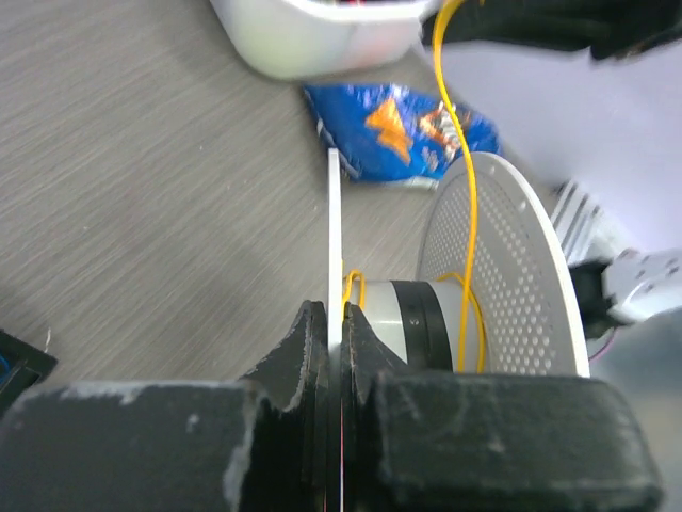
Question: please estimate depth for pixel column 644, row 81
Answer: roughly 603 millimetres

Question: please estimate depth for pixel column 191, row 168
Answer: roughly 477 millimetres

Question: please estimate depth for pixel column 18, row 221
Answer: roughly 389 millimetres

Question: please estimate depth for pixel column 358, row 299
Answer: roughly 173 millimetres

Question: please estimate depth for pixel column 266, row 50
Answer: roughly 509 millimetres

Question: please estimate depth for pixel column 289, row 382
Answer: roughly 78 millimetres

